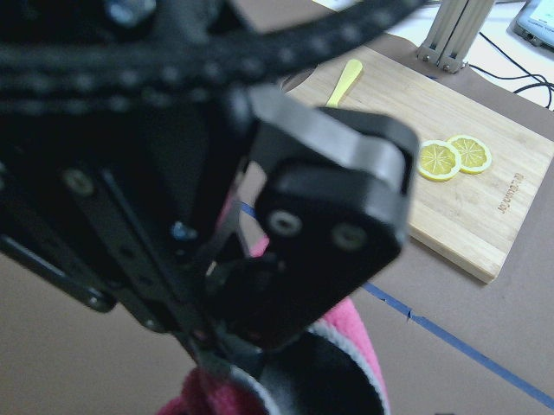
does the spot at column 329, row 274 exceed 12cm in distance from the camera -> Nope
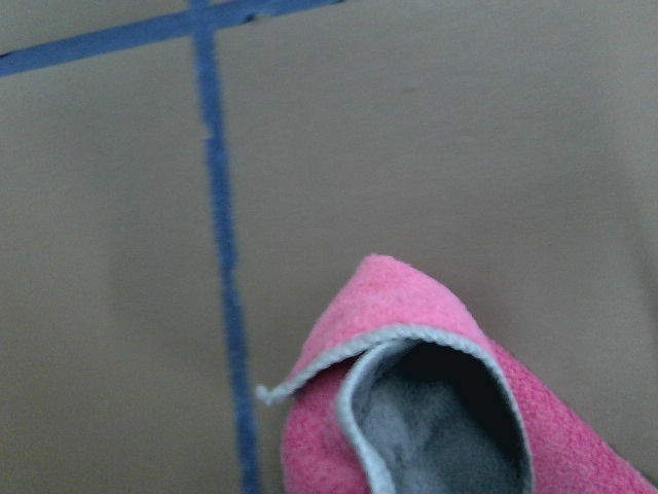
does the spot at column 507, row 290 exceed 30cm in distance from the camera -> Nope
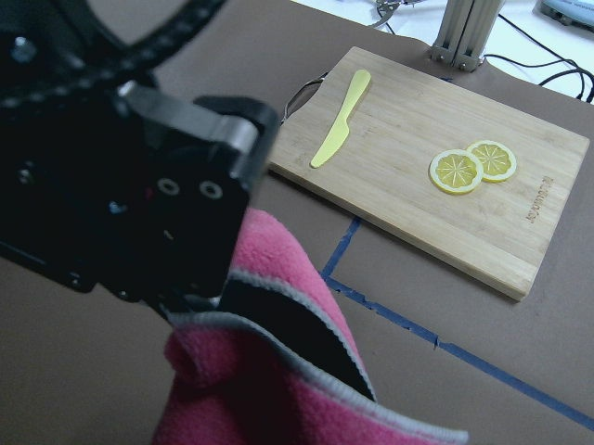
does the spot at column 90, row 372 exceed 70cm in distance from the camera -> Nope
